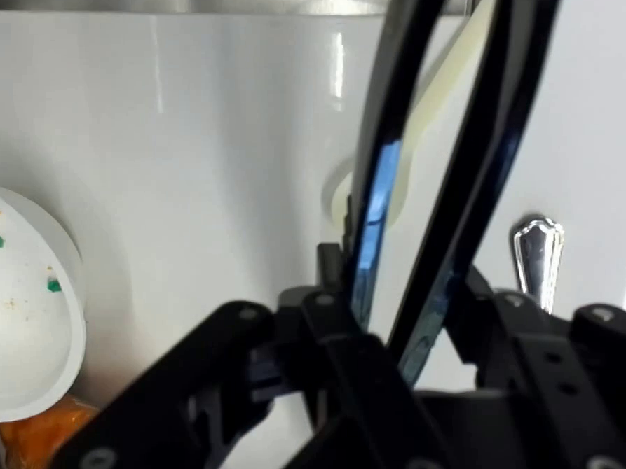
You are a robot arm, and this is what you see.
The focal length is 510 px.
> Distance from the utensil seen at 538,257 to the cream spoon seen at 439,94?
roughly 0.101 m
> How far away does the cream spoon seen at 439,94 sit from the point where this was shot?
roughly 0.247 m
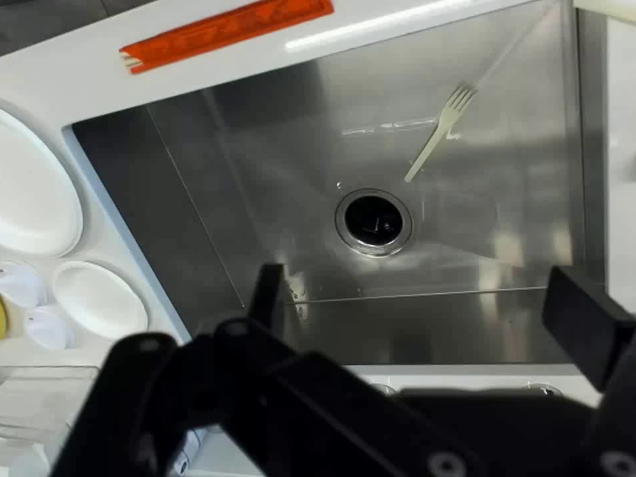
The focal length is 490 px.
> Distance from the surface at 32,268 to the cream fork seen at 438,132?
roughly 0.631 m
> How far away does the cream fork seen at 438,132 sit from the point where this was shot?
roughly 0.632 m
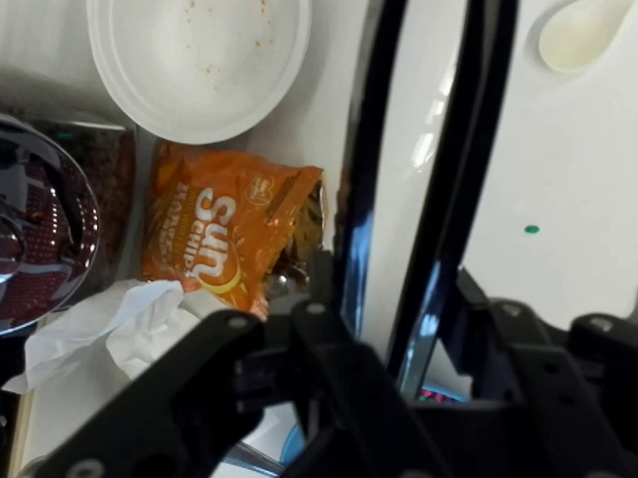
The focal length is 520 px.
> Distance from the white bowl seen at 167,67 to the surface at 381,371?
roughly 0.346 m
> How far away does the white bowl seen at 167,67 sit from the point where this was shot?
roughly 0.382 m
